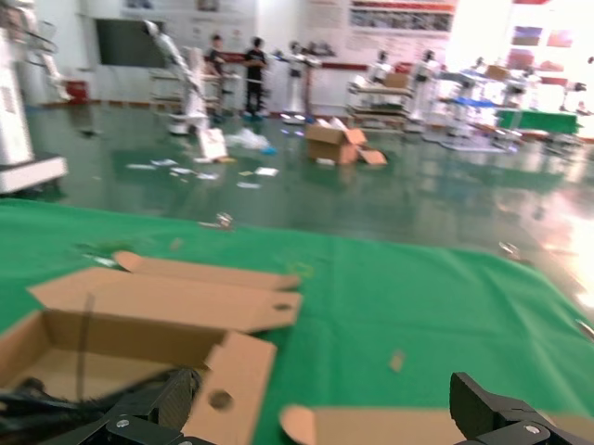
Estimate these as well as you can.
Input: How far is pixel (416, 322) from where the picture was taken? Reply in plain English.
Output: It's roughly 0.51 meters from the lens.
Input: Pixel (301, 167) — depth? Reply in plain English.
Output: Depth: 4.20 meters.
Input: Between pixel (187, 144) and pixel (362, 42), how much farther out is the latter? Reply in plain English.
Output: That's about 0.90 meters.
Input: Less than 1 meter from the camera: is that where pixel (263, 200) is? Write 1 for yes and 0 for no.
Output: 0
